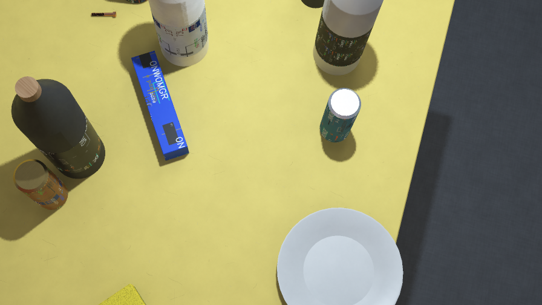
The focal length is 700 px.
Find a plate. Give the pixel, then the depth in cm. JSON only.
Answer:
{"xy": [339, 261], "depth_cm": 116.7}

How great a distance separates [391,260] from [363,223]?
0.076 meters

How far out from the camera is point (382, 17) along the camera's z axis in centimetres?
130.3

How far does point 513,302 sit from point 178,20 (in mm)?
1412

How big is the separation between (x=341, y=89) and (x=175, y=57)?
31.0 centimetres

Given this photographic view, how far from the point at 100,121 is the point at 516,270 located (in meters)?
1.373

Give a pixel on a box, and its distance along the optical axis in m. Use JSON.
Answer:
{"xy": [160, 105], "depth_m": 1.193}

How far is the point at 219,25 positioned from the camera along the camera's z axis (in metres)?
1.285

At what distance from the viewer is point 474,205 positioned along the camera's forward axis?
209.8 cm

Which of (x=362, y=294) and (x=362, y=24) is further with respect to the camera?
(x=362, y=294)

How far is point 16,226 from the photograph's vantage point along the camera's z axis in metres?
1.165

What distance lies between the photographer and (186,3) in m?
1.047

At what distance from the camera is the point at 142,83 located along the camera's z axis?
1203 millimetres

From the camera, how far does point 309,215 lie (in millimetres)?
1169

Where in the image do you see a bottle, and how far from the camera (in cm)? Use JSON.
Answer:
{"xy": [57, 126], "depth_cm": 96.6}

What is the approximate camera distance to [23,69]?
1.245m

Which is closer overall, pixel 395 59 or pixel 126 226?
pixel 126 226

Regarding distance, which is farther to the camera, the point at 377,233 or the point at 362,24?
the point at 377,233

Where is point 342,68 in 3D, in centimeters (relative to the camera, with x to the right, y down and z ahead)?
(12.7, -15.0, 123.5)

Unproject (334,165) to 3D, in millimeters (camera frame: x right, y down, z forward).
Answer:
(112, 23, 1218)

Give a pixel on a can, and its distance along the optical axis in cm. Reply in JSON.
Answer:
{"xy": [40, 184], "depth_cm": 105.1}
